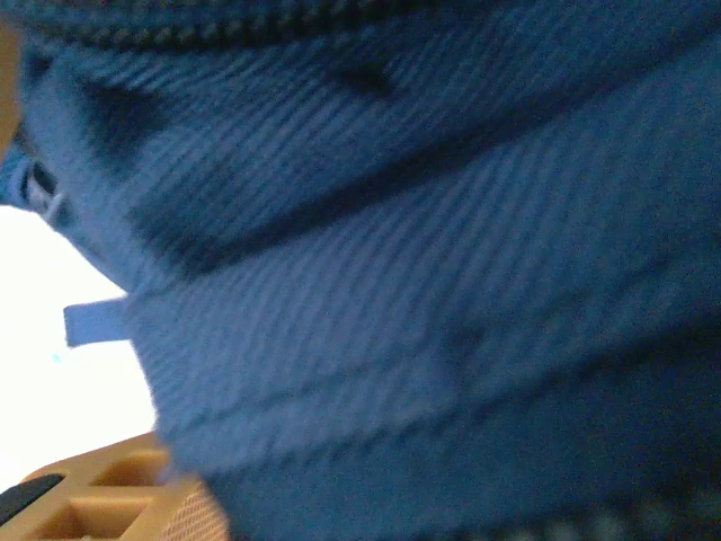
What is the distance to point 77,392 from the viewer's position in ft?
0.876

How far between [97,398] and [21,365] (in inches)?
2.69

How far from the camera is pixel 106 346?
259 mm

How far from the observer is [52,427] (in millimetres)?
276

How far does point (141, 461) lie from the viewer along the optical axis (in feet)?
0.233

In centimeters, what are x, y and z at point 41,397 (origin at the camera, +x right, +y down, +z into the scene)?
(-20.1, 8.2, 27.9)

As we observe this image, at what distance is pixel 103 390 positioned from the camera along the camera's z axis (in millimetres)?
260

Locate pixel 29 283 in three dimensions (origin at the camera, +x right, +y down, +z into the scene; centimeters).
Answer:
(-20.9, 1.0, 28.1)

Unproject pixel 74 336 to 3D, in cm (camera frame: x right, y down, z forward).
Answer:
(-17.2, 4.2, 26.7)

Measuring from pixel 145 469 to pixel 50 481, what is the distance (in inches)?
0.53

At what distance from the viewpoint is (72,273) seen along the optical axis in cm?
26.8

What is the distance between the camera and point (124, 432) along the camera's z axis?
254mm

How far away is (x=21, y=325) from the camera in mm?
284

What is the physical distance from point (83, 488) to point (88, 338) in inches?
9.33

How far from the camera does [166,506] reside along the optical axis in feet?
0.187
